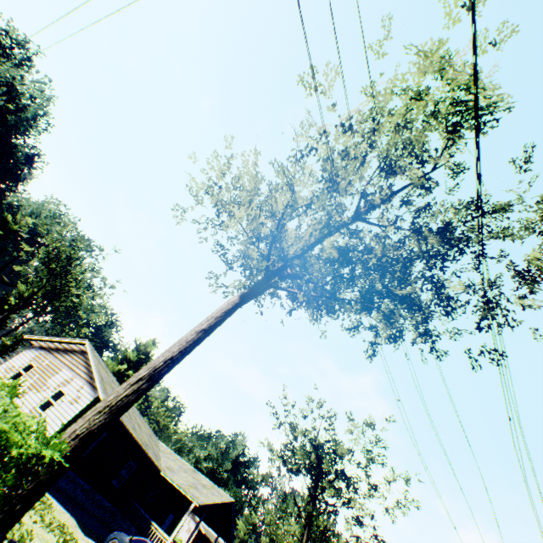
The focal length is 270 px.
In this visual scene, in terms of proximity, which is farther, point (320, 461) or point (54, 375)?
point (320, 461)

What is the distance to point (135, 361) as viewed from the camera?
62.4 m

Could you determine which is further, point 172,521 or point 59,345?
point 172,521

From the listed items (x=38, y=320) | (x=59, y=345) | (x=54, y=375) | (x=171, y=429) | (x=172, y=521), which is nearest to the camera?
(x=54, y=375)

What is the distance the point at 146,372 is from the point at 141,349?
64.2 meters

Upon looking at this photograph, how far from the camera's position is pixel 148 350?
212ft

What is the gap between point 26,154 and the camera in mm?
53469

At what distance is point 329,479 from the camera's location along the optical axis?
104ft

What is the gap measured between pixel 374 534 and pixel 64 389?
32.4 meters

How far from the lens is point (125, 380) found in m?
59.9

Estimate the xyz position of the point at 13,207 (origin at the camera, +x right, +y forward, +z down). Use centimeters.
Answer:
(-6912, 7288, -1719)

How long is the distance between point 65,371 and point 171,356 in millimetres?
17557

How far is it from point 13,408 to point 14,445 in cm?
47

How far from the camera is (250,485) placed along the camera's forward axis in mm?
63281

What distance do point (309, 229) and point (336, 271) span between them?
7053 millimetres

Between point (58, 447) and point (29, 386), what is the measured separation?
2094cm

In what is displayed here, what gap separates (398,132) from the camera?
9.67 meters

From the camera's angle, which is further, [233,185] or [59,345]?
[59,345]

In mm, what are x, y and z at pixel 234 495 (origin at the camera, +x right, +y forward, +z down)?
(-7629, 56125, 46391)

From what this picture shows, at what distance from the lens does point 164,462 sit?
24.0 metres

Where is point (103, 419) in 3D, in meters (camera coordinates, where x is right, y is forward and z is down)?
(-3.95, 6.40, 3.49)

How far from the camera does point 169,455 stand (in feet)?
87.7

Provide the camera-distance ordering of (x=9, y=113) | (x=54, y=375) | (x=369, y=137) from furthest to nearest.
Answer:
(x=9, y=113), (x=54, y=375), (x=369, y=137)
